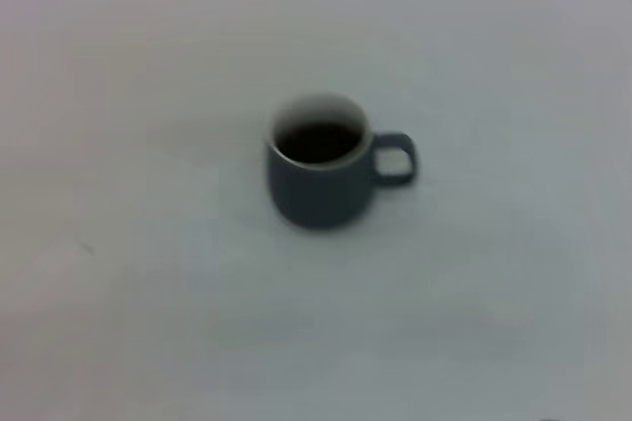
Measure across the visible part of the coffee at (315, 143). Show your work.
True span ≈ 6.5 cm
Edges: (276, 143), (357, 143)
Apparent span = 357 - 276 = 81 px
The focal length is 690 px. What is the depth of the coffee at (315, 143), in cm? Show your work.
Depth = focal length × true span / apparent span = 690 × 6.5 / 81 = 55.4 cm
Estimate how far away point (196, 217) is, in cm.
59.6
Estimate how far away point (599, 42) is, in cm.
71.5
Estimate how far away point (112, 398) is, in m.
0.52
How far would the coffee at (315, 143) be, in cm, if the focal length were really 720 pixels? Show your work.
Depth = focal length × true span / apparent span = 720 × 6.5 / 81 = 57.8 cm
